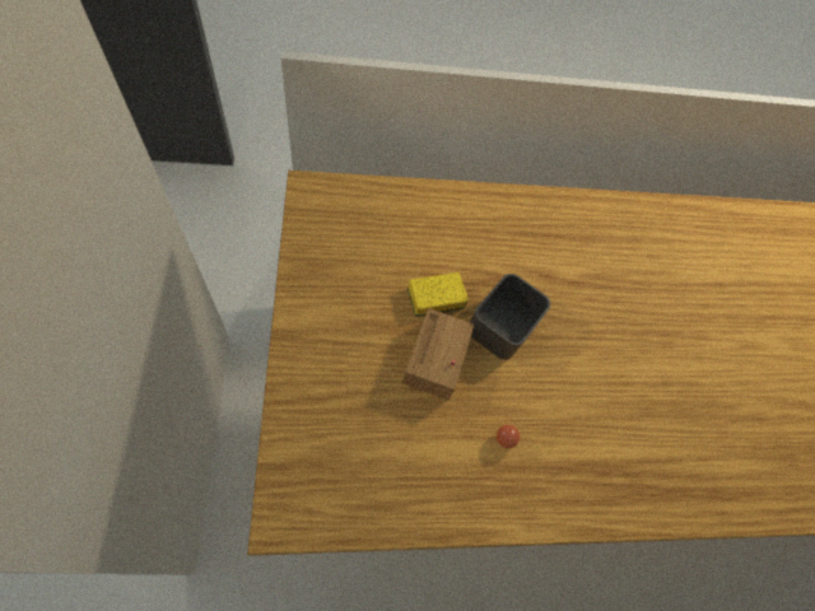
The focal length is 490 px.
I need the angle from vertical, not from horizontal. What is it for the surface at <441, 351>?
Approximately 90°.
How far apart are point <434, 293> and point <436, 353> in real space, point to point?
Approximately 12 cm.
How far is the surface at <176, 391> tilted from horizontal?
Approximately 90°.
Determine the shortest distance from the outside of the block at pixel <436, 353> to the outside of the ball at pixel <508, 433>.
Approximately 8 cm.
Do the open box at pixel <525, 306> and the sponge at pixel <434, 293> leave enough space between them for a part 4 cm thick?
Nope.
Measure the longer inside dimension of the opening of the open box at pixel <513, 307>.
Approximately 11 cm.
